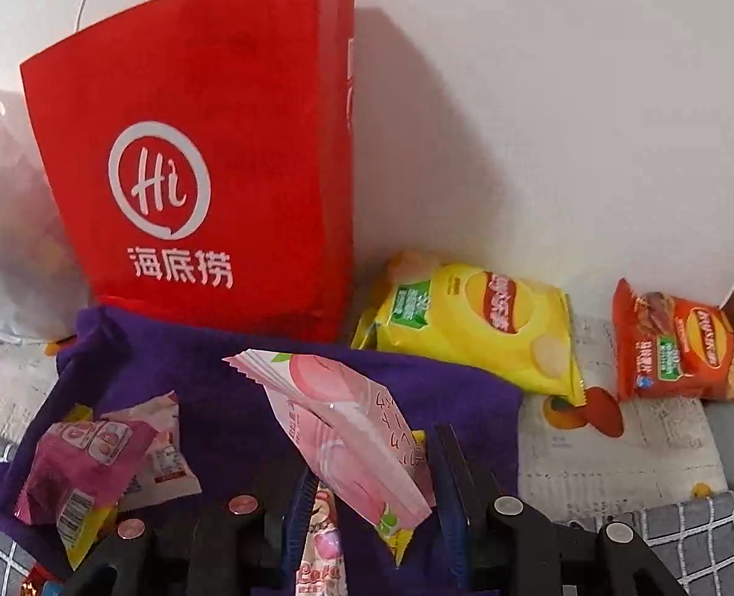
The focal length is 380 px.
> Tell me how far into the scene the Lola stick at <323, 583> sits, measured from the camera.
roughly 15 centimetres
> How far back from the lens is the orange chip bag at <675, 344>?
roughly 27 centimetres
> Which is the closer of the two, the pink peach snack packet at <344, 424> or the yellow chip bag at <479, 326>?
the pink peach snack packet
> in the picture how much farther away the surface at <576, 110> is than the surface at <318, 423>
roughly 15 centimetres
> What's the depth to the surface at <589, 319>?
roughly 36 centimetres
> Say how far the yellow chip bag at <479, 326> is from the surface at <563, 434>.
roughly 11 centimetres
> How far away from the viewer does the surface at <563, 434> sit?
roughly 25 centimetres
